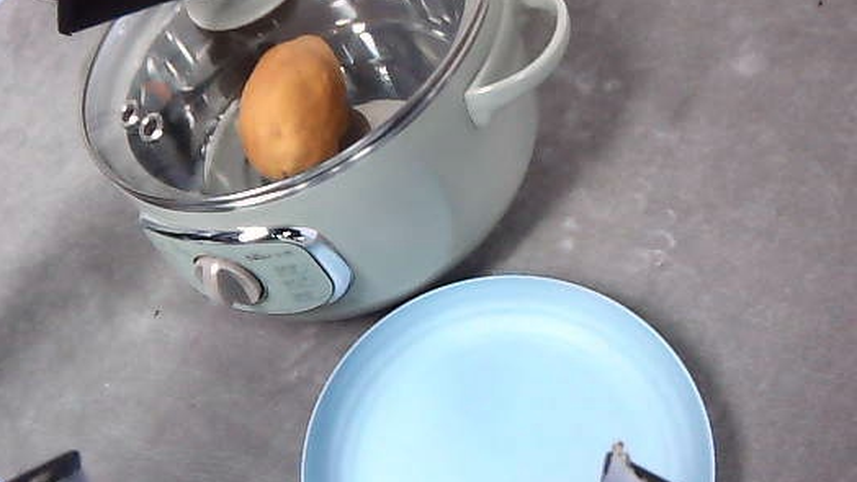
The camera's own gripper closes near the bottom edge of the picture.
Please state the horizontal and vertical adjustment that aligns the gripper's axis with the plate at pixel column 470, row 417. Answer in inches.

It's 2.6 inches to the right and 4.5 inches down.

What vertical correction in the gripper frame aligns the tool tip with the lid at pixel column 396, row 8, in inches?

The TCP, moving up or down in the end effector's frame to center on the lid at pixel column 396, row 8, needs to go 3.6 inches up.

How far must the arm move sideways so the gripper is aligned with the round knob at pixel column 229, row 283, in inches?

2.4 inches to the left, more or less.

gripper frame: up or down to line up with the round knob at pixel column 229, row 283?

Shift down.

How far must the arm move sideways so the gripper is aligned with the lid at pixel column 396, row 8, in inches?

1.2 inches to the right, more or less.

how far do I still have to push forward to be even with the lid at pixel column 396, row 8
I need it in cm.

It's 38.0 centimeters.

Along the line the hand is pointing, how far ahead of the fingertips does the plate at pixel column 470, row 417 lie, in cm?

23.6 centimeters ahead.

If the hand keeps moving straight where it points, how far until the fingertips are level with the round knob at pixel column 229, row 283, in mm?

258 millimeters more.

